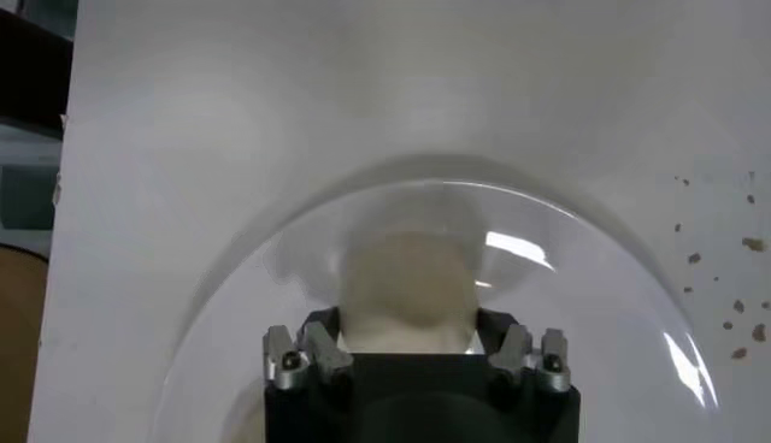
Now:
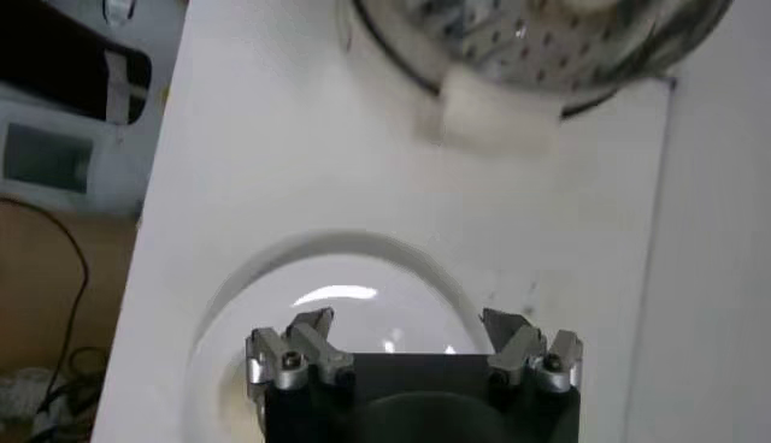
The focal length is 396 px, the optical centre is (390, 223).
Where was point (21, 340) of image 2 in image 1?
hidden
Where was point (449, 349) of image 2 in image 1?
[627, 338]
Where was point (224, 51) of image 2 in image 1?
out of view
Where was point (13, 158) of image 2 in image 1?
[12, 203]
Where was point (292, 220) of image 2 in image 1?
[305, 154]
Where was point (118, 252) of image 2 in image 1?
hidden
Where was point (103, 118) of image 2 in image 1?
hidden
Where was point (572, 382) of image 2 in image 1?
on the gripper
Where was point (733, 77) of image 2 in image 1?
out of view
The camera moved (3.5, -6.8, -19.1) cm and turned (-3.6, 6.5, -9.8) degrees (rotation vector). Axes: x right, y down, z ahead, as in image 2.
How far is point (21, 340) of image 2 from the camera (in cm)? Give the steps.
Same point in image 1: hidden, so can't triangulate
Estimated depth ≈ 98.1 cm
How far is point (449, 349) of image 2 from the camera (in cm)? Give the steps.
Same point in image 1: (627, 338)
Lens distortion: small
With the camera's turn undone = (627, 338) rotated by (3.6, -6.5, 9.8) degrees = (547, 338)
Disparity in x = 547 − 449 = 98 px
Pixels from centre = 547 − 390 = 157 px
Depth = (focal length × move right − pixels from centre × move ahead) ÷ disparity = (396 × 3.5 − 157 × (-19.1)) ÷ 98 = (1386 − (-2998.7)) ÷ 98 = 4384.7 ÷ 98 = 44.7 cm
